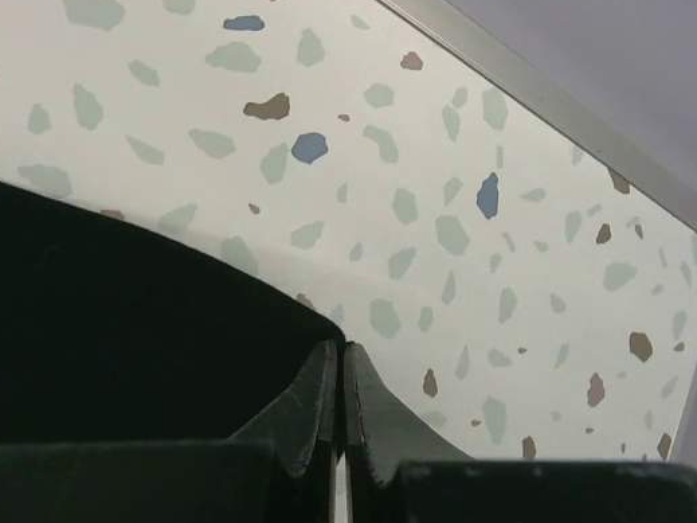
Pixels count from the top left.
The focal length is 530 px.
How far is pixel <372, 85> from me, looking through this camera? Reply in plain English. About 233 millimetres.
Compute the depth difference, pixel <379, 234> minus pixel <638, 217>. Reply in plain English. Depth difference is -58 millimetres.
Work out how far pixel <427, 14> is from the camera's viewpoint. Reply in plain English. Close to 247 millimetres.
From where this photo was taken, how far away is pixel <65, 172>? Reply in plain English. The depth is 186 millimetres.
